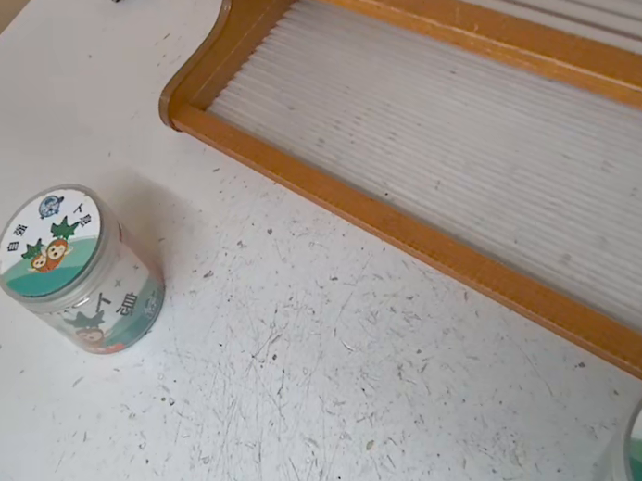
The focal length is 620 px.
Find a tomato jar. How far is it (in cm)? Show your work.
Position in the image: (73, 270)
Endpoints: (17, 210), (143, 336)
Apparent size = √((143 - 17)² + (336 - 210)²) = 178 px
Actual size ≈ 11.7 cm
Depth = focal length · actual size / apparent size = 620 · 11.7 / 178 = 40.8 cm
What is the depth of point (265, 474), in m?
0.390
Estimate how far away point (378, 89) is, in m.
0.494
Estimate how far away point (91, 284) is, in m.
0.395
